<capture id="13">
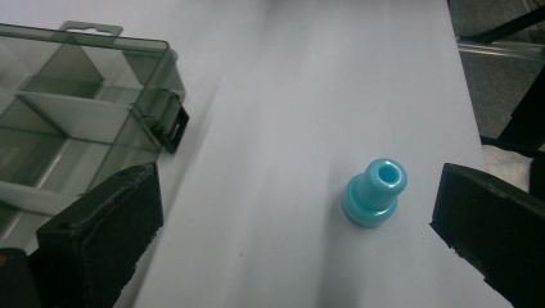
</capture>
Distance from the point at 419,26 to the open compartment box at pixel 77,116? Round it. about 26 cm
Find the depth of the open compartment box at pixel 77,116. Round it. about 15 cm
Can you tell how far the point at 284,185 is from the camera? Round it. about 16 cm
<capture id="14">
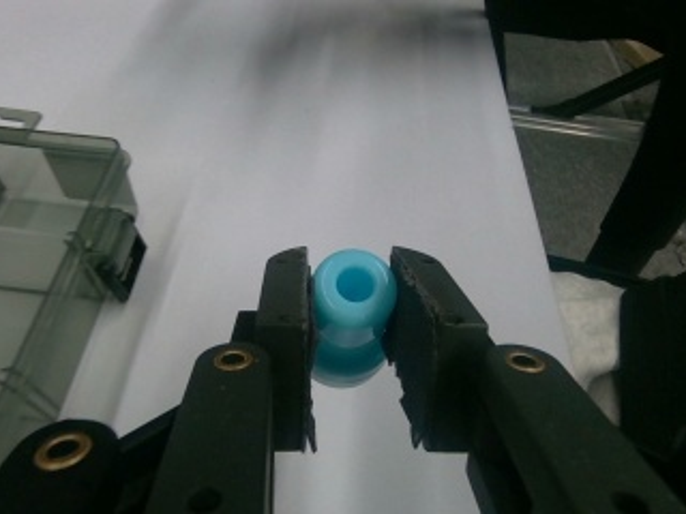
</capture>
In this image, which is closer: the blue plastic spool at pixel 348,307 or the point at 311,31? the blue plastic spool at pixel 348,307
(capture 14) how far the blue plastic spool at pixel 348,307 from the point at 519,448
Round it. about 4 cm
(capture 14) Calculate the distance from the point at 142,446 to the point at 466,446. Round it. about 5 cm
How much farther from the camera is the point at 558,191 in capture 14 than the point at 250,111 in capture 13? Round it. 106 cm
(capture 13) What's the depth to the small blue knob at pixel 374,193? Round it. about 12 cm
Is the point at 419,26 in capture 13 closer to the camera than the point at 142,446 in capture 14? no
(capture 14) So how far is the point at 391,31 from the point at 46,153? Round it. about 24 cm
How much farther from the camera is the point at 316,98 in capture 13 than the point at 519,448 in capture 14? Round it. 14 cm
